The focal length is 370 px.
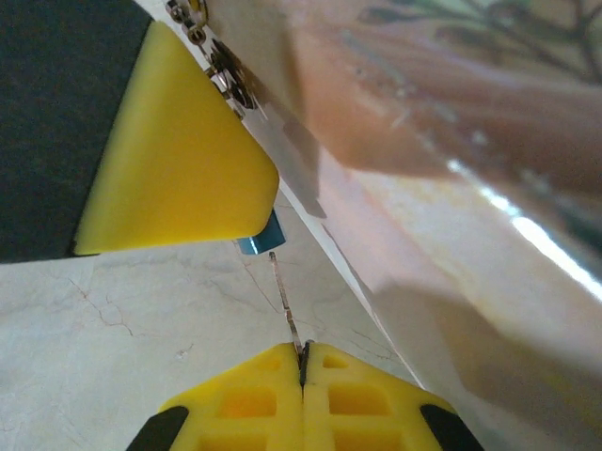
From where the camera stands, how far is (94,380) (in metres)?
0.198

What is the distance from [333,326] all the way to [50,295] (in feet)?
0.643

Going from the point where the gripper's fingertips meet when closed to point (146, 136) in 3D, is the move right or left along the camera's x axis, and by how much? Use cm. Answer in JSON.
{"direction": "left", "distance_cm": 2.3}

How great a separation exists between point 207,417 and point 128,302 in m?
0.169

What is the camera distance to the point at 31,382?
0.217 m

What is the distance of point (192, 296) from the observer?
19.2 cm

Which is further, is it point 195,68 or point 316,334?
point 316,334

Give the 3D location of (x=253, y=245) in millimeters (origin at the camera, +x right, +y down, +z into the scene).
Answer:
(-10, 4, 83)

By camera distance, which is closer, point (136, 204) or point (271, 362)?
point (136, 204)

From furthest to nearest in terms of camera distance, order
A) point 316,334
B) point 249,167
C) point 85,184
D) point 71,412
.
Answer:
point 71,412 → point 316,334 → point 249,167 → point 85,184

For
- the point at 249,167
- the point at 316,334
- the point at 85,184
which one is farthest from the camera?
the point at 316,334

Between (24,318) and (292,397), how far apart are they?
9.95 inches

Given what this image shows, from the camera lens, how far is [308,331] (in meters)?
0.159

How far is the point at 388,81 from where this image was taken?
38 millimetres

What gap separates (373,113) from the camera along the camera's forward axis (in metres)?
0.040

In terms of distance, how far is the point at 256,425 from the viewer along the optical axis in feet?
0.195

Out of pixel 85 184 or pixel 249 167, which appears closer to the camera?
pixel 85 184

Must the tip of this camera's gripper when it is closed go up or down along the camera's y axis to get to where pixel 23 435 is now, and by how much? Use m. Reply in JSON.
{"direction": "down", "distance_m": 0.081}

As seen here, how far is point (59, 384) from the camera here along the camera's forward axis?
0.679 ft

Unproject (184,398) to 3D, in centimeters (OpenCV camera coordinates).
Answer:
(-2.0, 3.1, 6.7)

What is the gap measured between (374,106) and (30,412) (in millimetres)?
261

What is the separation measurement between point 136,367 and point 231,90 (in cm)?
16.2

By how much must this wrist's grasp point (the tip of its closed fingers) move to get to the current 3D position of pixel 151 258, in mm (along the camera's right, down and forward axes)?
(-85, -16, 121)

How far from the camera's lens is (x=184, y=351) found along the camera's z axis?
181mm

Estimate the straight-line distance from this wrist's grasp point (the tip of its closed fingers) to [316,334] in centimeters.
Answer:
6.5

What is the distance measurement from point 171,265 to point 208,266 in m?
0.026

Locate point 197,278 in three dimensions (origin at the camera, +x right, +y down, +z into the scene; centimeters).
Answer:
(-5.2, 2.7, 19.5)
